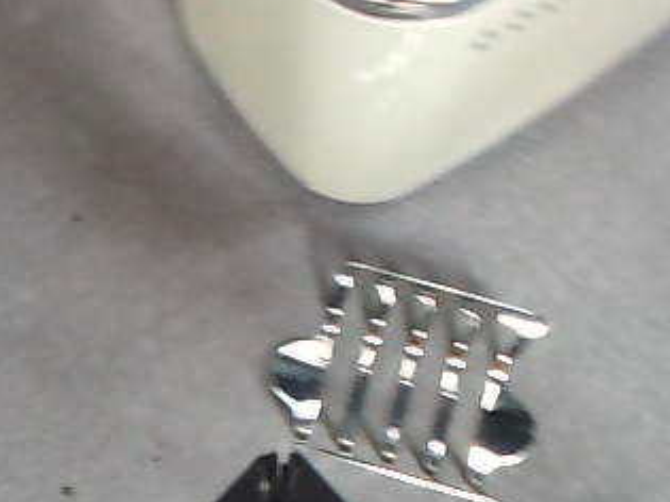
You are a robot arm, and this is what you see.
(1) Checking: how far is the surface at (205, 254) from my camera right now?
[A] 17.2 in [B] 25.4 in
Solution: A
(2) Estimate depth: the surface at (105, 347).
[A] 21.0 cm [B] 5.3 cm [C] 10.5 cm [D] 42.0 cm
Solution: D
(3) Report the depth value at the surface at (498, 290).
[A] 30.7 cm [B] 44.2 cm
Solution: B
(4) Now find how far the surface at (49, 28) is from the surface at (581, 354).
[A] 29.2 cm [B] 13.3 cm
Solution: A
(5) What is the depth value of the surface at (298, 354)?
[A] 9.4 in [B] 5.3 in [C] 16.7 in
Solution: C
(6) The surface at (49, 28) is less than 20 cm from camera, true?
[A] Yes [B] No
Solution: B
